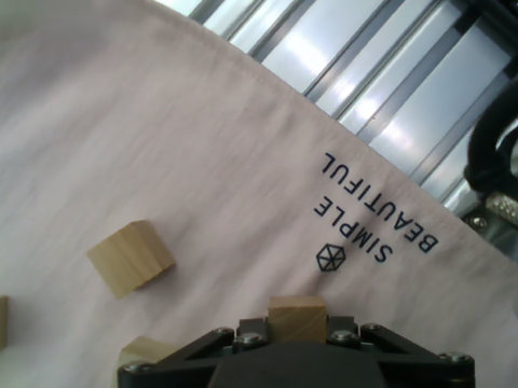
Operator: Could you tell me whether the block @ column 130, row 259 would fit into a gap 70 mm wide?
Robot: yes
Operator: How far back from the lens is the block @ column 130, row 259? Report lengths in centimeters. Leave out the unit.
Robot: 25.3
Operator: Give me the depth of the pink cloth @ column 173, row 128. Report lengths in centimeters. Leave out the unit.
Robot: 28.2
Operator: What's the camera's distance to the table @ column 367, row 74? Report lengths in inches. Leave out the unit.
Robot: 11.4
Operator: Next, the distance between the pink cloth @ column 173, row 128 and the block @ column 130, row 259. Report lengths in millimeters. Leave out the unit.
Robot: 78
